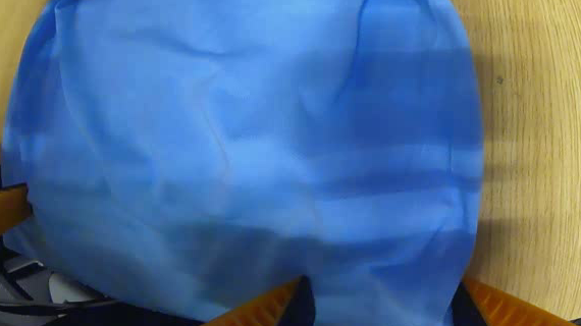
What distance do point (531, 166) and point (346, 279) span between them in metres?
0.10

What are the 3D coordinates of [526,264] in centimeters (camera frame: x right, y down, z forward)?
(10.0, 5.4, 11.1)

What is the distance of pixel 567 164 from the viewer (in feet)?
0.35

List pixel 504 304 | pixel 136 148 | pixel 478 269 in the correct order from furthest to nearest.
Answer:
pixel 136 148 → pixel 478 269 → pixel 504 304

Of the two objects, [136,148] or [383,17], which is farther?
[136,148]

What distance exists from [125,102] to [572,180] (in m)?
0.23

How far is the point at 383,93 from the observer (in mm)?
129

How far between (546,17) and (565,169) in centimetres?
8.8

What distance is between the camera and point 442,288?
0.403ft

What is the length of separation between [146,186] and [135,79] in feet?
0.21

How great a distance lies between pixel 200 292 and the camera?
157 mm

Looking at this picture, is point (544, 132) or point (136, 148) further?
point (136, 148)

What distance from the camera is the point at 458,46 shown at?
11.9 centimetres

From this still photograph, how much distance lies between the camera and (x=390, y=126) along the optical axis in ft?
0.42

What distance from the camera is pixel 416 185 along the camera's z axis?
0.411 feet

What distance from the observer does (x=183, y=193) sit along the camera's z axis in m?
0.15

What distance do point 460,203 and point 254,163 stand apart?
0.293 ft

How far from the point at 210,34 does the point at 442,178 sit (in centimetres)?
13.4

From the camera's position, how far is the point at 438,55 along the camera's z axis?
122 millimetres

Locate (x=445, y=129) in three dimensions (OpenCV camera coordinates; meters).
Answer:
(0.063, -0.015, 0.122)

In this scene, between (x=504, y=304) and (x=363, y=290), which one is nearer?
(x=504, y=304)

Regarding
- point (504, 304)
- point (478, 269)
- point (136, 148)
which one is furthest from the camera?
point (136, 148)

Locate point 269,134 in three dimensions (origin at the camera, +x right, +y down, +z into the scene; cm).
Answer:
(-0.9, -1.3, 14.0)
